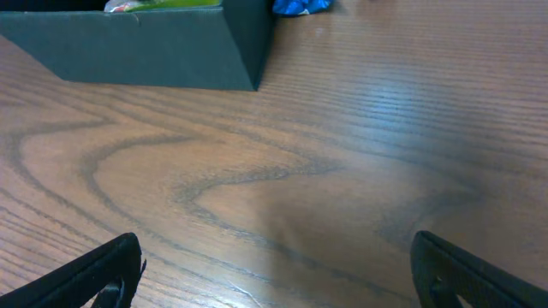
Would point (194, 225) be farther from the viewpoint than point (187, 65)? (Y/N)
N
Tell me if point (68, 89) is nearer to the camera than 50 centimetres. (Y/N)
Y
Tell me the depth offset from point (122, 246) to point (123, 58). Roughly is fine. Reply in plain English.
About 14 centimetres.
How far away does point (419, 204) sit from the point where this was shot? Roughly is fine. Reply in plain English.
That's 17 centimetres.
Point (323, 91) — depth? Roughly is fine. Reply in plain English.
Close to 21 centimetres.
